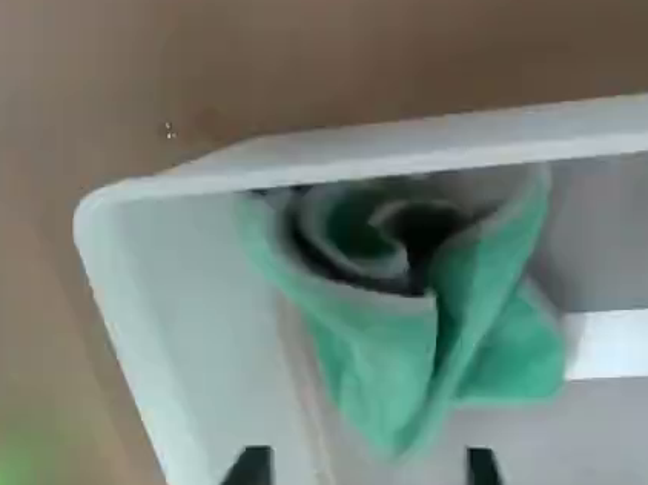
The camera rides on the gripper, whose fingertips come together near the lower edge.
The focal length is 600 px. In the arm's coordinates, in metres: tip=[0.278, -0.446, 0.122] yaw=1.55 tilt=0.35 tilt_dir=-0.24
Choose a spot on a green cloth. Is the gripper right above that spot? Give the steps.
Green cloth: pixel (438, 321)
Where the gripper would land: (396, 336)
Offset right in the image ≈ 0.014 m
Offset up in the image ≈ -0.004 m
Image right, in the arm's axes = (cos(yaw), sin(yaw)) = (cos(1.55), sin(1.55)) = (0.021, 1.000)
Image up, in the arm's axes = (-sin(yaw), cos(yaw)) = (-1.000, 0.021)
Move = offset right × image right + offset up × image up = 0.014 × (0.021, 1.000) + (-0.004) × (-1.000, 0.021) = (0.004, 0.014) m
New position = tip + move = (0.278, -0.446) + (0.004, 0.014) = (0.282, -0.432) m
Distance to move = √(0.004² + 0.014²) = 0.015 m
Lined up (within 0.02 m)? 0.015 < 0.02, so yes
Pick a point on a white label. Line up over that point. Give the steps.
White label: pixel (618, 344)
Where the gripper would land: (396, 336)
Offset right in the image ≈ 0.096 m
Offset up in the image ≈ -0.034 m
Image right, in the arm's axes = (cos(yaw), sin(yaw)) = (cos(1.55), sin(1.55)) = (0.021, 1.000)
Image up, in the arm's axes = (-sin(yaw), cos(yaw)) = (-1.000, 0.021)
Move = offset right × image right + offset up × image up = 0.096 × (0.021, 1.000) + (-0.034) × (-1.000, 0.021) = (0.036, 0.095) m
New position = tip + move = (0.278, -0.446) + (0.036, 0.095) = (0.314, -0.351) m
Distance to move = √(0.036² + 0.095²) = 0.102 m
Lined up already (within 0.02 m)? 0.102 ≥ 0.02, so no
